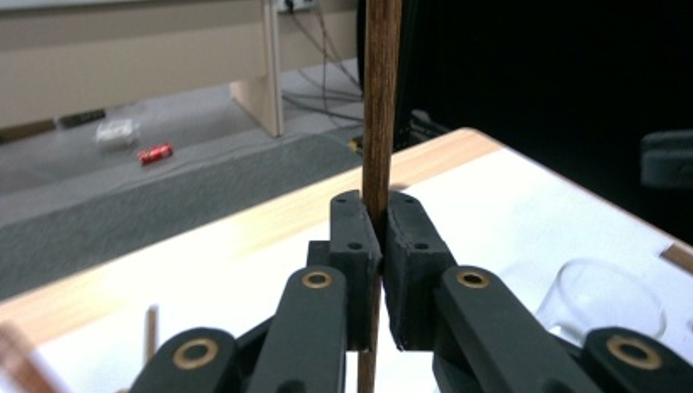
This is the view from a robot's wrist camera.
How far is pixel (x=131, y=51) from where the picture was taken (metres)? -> about 1.292 m
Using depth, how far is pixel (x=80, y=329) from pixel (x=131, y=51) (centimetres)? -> about 127.5 cm
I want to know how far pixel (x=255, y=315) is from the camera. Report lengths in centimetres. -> about 34.7 cm
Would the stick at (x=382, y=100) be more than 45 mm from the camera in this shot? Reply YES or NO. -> YES
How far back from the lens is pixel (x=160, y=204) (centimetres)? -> about 143.8 cm
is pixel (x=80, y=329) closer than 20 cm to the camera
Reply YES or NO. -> NO
